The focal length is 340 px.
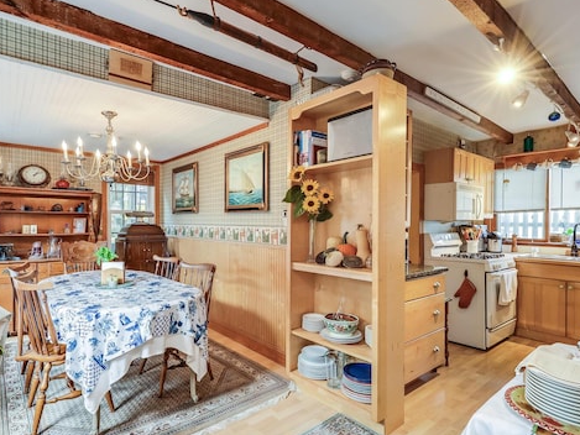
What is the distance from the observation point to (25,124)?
322 cm

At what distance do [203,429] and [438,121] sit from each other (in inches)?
154

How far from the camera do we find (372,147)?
6.82 feet

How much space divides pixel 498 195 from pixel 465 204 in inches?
43.7

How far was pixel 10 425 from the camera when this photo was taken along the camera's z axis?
187cm

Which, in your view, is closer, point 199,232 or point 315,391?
point 315,391

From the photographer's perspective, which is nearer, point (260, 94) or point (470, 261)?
point (260, 94)

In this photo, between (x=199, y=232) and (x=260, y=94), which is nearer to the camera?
(x=260, y=94)

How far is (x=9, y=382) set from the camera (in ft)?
7.82

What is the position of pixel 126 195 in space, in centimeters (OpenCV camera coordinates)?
(-257, -33, 504)

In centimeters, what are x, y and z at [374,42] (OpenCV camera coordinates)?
(55, -117, 237)

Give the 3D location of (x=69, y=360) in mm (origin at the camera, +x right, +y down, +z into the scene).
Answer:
(-1278, 828, 1798)

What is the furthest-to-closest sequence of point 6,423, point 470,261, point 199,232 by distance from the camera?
point 199,232, point 470,261, point 6,423

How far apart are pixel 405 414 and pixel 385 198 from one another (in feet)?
4.88

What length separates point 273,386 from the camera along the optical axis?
2576 millimetres

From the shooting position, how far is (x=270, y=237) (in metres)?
3.26

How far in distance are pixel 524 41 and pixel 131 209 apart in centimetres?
496

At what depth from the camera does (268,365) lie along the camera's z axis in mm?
2989

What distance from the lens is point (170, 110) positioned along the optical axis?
9.85 feet

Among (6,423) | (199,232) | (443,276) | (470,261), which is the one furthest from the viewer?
(199,232)

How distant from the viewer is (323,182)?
2674 millimetres

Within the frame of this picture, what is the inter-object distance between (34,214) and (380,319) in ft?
15.0

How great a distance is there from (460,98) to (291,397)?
3055 mm
